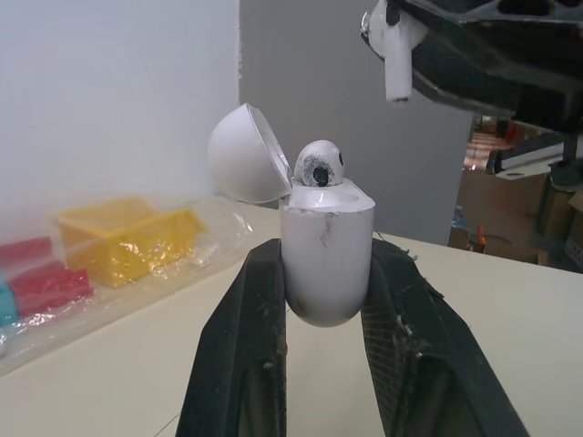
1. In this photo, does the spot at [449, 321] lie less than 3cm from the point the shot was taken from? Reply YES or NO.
NO
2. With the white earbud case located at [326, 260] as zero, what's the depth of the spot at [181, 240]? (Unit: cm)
~43.1cm
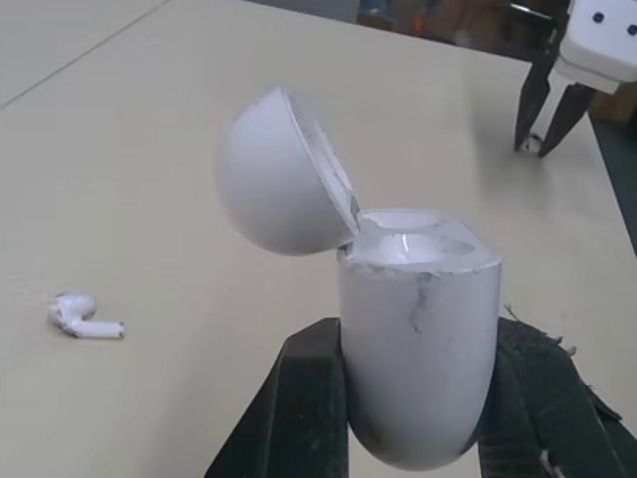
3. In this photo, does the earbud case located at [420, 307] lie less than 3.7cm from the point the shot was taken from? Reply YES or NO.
NO
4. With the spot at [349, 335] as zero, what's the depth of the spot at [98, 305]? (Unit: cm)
~18.1cm
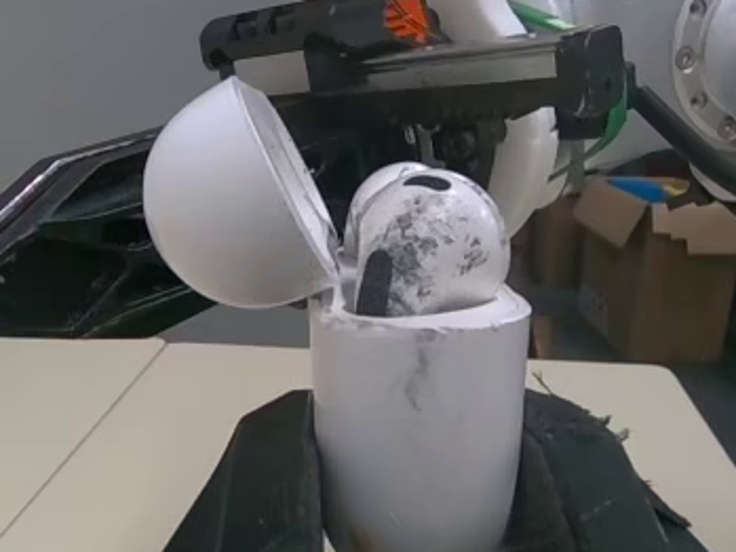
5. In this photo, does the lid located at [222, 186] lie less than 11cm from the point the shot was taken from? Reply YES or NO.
YES
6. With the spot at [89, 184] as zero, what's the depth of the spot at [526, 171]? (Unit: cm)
~5.6cm
